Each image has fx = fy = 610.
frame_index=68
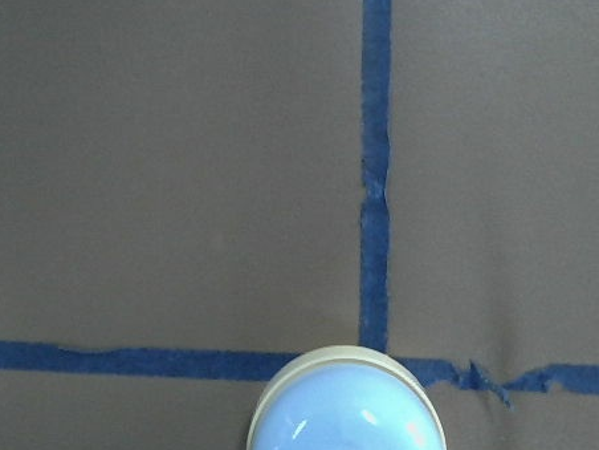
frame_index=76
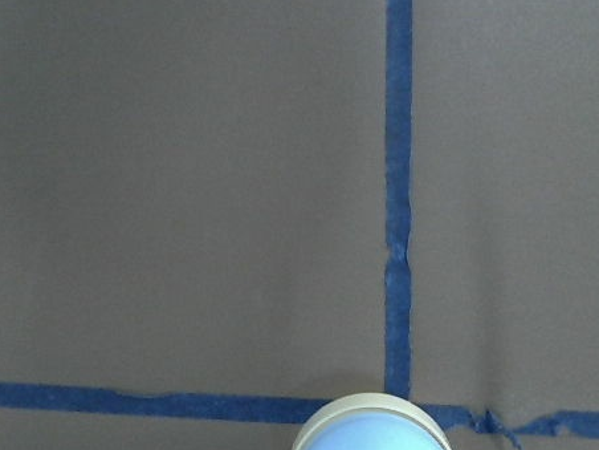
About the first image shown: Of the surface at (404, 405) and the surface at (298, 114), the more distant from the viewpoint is the surface at (298, 114).
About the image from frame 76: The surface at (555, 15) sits two hundred thirty-two millimetres from the camera.
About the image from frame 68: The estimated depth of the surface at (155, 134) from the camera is two hundred fifteen millimetres.
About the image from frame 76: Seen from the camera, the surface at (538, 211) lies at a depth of two hundred thirty-three millimetres.
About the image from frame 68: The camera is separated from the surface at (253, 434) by one hundred eighty-nine millimetres.
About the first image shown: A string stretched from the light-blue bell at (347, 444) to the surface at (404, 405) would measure twenty-one millimetres.
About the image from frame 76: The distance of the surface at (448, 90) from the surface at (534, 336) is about ninety-eight millimetres.
